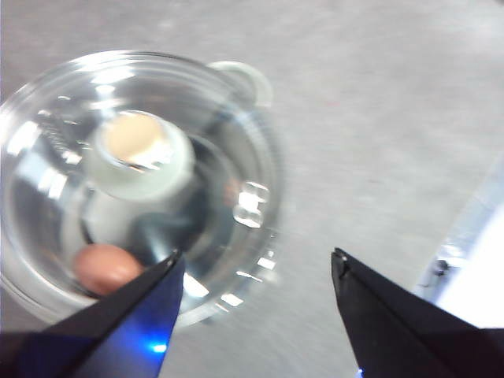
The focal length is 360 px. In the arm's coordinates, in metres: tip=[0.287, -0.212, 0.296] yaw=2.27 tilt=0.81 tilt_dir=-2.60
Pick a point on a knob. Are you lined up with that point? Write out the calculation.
Knob: at (138, 153)
Spot straight below the gripper: (214, 326)
Offset right in the picture: about -0.065 m
Offset up in the picture: about 0.092 m
Picture right, in the arm's axes = (cos(yaw), sin(yaw)) = (cos(2.27), sin(2.27)) = (-0.644, 0.765)
Picture up, in the arm's axes = (-sin(yaw), cos(yaw)) = (-0.765, -0.644)
Move = offset right * picture right + offset up * picture up = -0.065 * (-0.644, 0.765) + 0.092 * (-0.765, -0.644) = (-0.029, -0.109) m
Target = tip + move = (0.287, -0.212) + (-0.029, -0.109) = (0.258, -0.321) m
Length of the move = sqrt((-0.029)^2 + (-0.109)^2) = 0.113 m
Lined up (within 0.02 m)? 0.113 >= 0.02, so no
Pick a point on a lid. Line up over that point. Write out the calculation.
Lid: at (142, 173)
Spot straight below the gripper: (214, 326)
Offset right in the picture: about -0.064 m
Offset up in the picture: about 0.084 m
Picture right, in the arm's axes = (cos(yaw), sin(yaw)) = (cos(2.27), sin(2.27)) = (-0.644, 0.765)
Picture up, in the arm's axes = (-sin(yaw), cos(yaw)) = (-0.765, -0.644)
Move = offset right * picture right + offset up * picture up = -0.064 * (-0.644, 0.765) + 0.084 * (-0.765, -0.644) = (-0.023, -0.103) m
Target = tip + move = (0.287, -0.212) + (-0.023, -0.103) = (0.264, -0.315) m
Length of the move = sqrt((-0.023)^2 + (-0.103)^2) = 0.106 m
Already lined up (within 0.02 m)? 0.106 >= 0.02, so no
